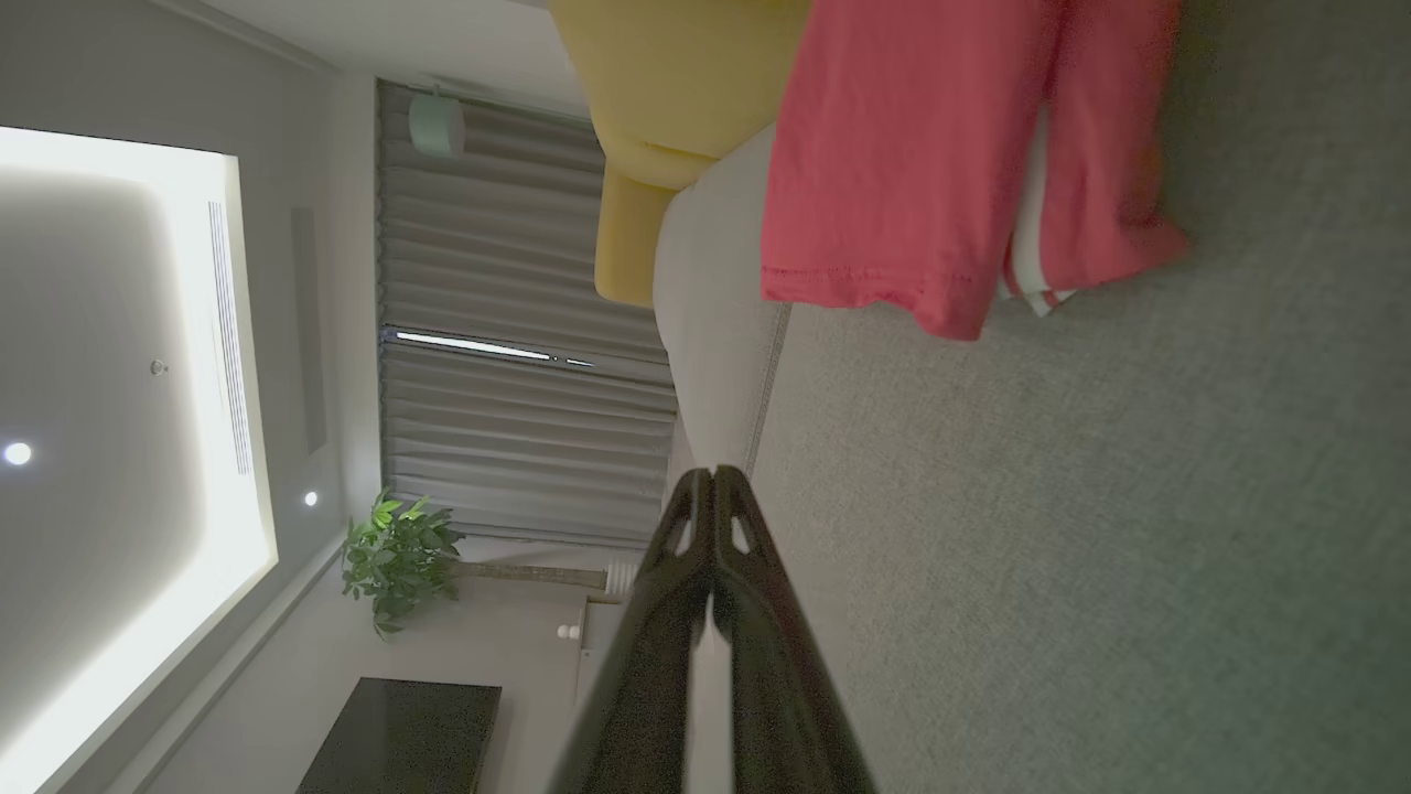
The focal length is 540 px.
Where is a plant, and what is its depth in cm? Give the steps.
Pixel: (399, 549)
Endpoints: (355, 598), (447, 520)
Size in the image = sqrt((447 - 355)^2 + (598 - 520)^2) = 121 px
True size: about 72.3 cm
Depth = focal length * true size / size in the image = 540 * 72.3 / 121 = 322.7 cm
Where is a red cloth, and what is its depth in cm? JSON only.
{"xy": [923, 81], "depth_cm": 15.8}
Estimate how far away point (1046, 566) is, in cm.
14.4
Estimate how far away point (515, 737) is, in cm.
264.6
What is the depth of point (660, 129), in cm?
118.8
